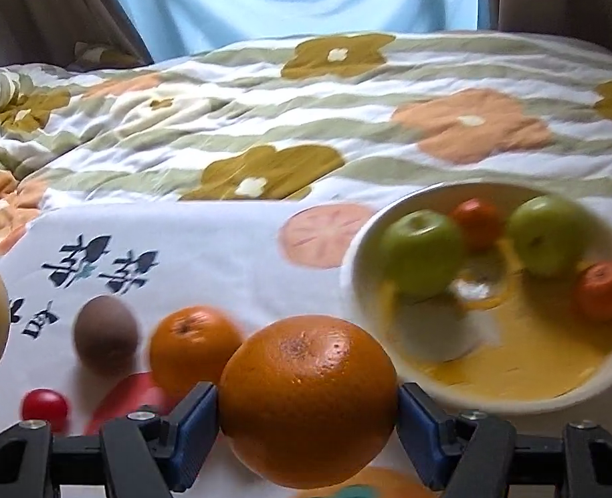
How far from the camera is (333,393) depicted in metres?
0.117

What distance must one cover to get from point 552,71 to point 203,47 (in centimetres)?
118.3

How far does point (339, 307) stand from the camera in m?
0.333

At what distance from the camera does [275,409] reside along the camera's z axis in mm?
116

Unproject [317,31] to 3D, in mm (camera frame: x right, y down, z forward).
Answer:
(38, -725, 1551)

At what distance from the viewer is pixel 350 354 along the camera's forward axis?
12.5 cm

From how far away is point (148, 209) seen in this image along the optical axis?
47.1 cm

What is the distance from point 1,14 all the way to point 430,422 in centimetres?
196.3

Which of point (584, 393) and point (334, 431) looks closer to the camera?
point (334, 431)

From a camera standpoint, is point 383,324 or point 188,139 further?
point 188,139

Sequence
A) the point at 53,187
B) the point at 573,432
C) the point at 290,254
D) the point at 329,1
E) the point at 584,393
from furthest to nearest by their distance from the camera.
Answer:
the point at 329,1 → the point at 53,187 → the point at 290,254 → the point at 584,393 → the point at 573,432

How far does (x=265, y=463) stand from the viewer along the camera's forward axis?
118 millimetres

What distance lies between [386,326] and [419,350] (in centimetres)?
2.6

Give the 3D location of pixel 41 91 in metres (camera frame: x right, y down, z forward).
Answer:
(-0.801, -0.488, 1.313)

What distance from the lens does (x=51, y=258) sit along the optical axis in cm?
43.7

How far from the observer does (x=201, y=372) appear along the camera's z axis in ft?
0.881

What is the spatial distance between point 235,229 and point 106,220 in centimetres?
14.7

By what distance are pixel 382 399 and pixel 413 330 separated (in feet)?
0.605

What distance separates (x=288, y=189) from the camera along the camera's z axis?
79.0 cm

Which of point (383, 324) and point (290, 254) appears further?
point (290, 254)

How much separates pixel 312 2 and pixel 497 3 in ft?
1.939

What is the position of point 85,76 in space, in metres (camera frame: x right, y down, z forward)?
(-0.668, -0.532, 1.353)

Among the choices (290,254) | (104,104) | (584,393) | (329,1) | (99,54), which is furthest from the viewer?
(99,54)
